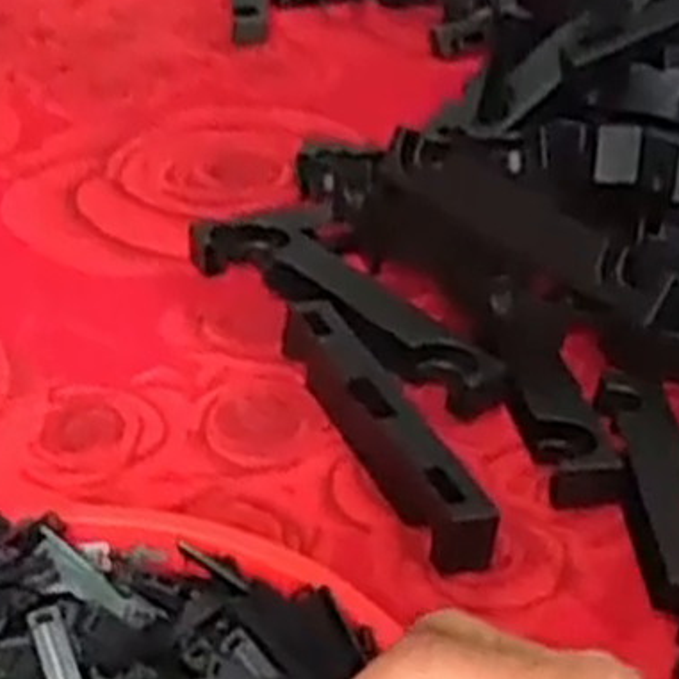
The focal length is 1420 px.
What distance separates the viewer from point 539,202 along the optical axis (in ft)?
2.640

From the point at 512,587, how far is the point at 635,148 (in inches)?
11.14

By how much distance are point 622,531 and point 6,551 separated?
0.968ft

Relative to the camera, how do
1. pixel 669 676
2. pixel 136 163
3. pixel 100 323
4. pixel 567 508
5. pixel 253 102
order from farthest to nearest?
pixel 253 102
pixel 136 163
pixel 100 323
pixel 567 508
pixel 669 676

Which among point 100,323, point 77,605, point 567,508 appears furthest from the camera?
point 100,323

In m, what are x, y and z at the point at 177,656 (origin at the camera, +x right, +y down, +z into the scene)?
(-0.051, 0.100, 0.442)

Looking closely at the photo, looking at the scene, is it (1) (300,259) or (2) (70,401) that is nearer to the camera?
(2) (70,401)

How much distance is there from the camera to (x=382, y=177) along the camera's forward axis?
0.841 metres

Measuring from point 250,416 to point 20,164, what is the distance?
37.1 centimetres

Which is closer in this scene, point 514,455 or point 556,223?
point 514,455

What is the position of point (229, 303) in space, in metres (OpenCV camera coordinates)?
(-0.062, -0.020, 0.801)

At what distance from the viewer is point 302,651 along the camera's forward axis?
45.5 cm

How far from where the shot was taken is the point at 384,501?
25.32 inches

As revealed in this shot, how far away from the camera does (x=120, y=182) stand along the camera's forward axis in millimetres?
956

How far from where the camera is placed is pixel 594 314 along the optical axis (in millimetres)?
765

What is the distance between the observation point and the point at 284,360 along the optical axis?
75.0cm

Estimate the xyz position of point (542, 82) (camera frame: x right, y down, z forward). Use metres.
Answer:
(0.129, -0.164, 0.934)

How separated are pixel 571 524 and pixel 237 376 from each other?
18.1 centimetres

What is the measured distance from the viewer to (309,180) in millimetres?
941

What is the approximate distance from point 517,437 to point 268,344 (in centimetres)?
14.6

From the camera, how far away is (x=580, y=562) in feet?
2.078

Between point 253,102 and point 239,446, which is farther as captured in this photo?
point 253,102

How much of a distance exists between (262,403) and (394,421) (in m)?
0.076
